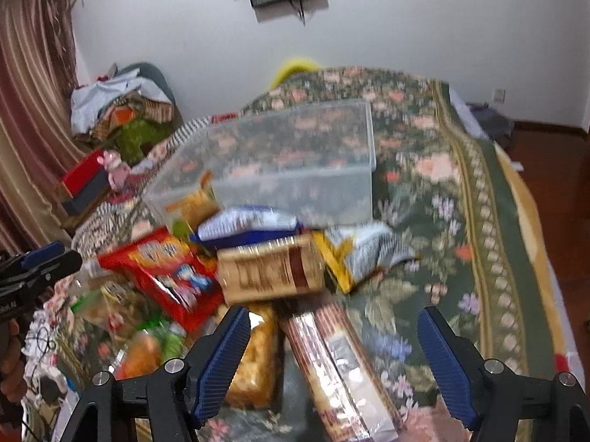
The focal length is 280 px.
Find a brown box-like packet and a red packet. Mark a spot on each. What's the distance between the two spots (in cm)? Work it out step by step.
Brown box-like packet: pixel (273, 274), depth ~ 18.8 cm
Red packet: pixel (166, 271), depth ~ 19.6 cm
Difference in the image plane ~ 9.5 cm
Depth difference = 19.6 - 18.8 = 0.8 cm
Total distance = sqrt(difference in the image plane**2 + depth difference**2) = sqrt(9.5**2 + 0.8**2) = 9.5 cm
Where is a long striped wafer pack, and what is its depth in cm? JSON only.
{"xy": [340, 374], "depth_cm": 16.0}
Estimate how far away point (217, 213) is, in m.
0.23
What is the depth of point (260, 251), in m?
0.19
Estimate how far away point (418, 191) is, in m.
0.28
